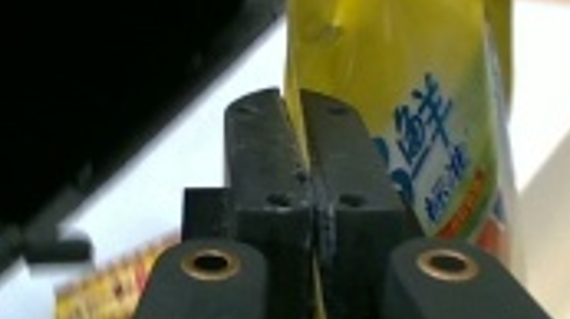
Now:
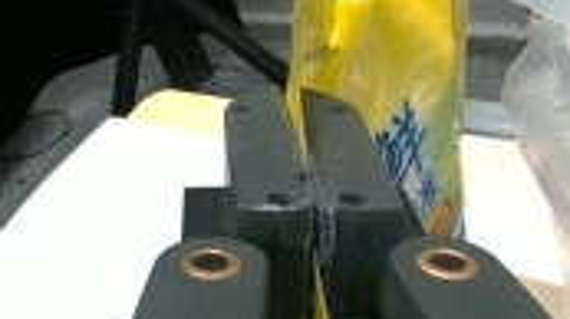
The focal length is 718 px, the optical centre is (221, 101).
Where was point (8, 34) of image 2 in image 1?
out of view
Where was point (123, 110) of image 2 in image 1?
hidden
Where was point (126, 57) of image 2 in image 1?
out of view
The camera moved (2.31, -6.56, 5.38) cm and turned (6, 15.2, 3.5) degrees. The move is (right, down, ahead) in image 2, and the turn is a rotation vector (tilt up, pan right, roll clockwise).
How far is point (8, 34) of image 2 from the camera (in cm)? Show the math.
Same point in image 1: out of view, so can't triangulate
Depth ≈ 158.8 cm
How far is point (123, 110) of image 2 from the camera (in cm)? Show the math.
Same point in image 1: hidden, so can't triangulate
Depth ≈ 159.7 cm
